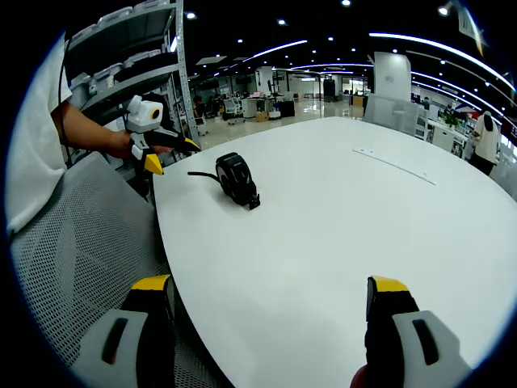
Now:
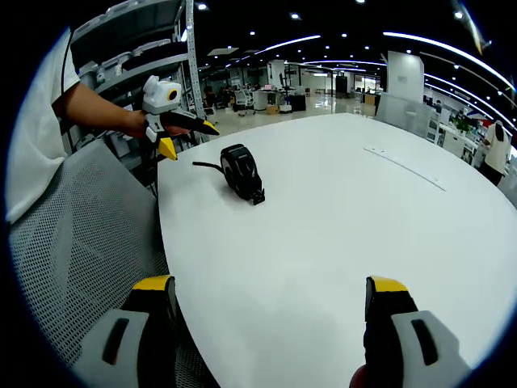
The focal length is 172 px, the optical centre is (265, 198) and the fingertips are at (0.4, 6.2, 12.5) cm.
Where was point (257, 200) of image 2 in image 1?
[253, 204]
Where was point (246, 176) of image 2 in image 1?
[242, 183]
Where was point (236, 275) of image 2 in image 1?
[237, 276]
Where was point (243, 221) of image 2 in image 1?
[240, 226]
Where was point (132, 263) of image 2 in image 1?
[136, 271]
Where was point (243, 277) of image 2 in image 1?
[244, 277]
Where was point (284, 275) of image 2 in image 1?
[283, 277]
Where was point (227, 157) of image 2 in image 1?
[222, 165]
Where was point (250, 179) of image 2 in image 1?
[245, 186]
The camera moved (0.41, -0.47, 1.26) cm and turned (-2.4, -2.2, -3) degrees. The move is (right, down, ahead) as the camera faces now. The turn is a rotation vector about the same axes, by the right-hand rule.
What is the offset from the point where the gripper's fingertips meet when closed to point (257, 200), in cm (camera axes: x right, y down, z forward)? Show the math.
Match in image 1: (253, 204)
Lens distortion: small
Without the rotation = (253, 204) rotated by (2.4, 2.2, 3) degrees = (260, 196)
Parallax in y = 196 − 200 = -4 px, too small to triangulate
Estimated depth ≈ 29.2 cm
Right of the camera ≈ -1.5 cm
Down from the camera ≈ 0.2 cm
From the fingertips = (right, down, depth) − fingertips = (-1.5, 0.2, 29.2) − (0.4, 6.2, 12.5) = (-1.9, -6.0, 16.7) cm
Between the fingers? no
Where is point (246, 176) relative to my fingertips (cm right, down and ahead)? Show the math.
Match in image 1: (242, 183)
Lens distortion: small
Without the rotation = (242, 183) rotated by (2.4, 2.2, 3) degrees = (250, 175)
Parallax in x = 250 − 246 = 4 px, too small to triangulate
Estimated depth ≈ 28.1 cm
Right of the camera = (x − centre x) × depth ÷ focal length = (246 − 265) × 28.1 ÷ 172 = -3.1 cm
Down from the camera = (y − centre y) × depth ÷ focal length = (176 − 198) × 28.1 ÷ 172 = -3.6 cm
From the fingertips = (right, down, depth) − fingertips = (-3.1, -3.6, 28.1) − (0.4, 6.2, 12.5) = (-3.5, -9.8, 15.6) cm
Between the fingers? no
